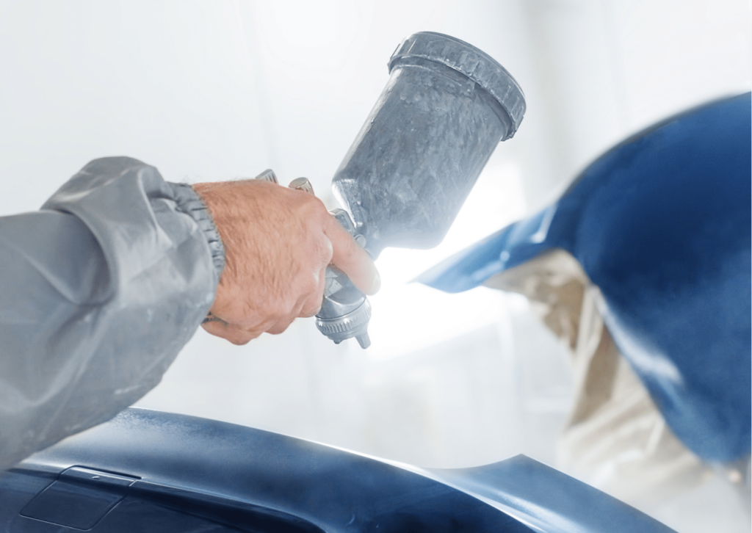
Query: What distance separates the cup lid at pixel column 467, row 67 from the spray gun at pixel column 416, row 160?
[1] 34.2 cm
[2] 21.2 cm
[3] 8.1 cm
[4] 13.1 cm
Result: [3] 8.1 cm
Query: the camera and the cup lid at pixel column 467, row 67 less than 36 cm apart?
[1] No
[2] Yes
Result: [1] No
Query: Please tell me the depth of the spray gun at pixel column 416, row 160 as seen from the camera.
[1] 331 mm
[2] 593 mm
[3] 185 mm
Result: [2] 593 mm
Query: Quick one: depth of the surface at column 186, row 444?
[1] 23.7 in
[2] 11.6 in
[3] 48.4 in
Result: [1] 23.7 in
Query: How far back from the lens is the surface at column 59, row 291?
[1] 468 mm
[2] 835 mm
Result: [1] 468 mm
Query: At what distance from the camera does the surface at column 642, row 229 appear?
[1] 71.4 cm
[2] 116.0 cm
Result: [1] 71.4 cm
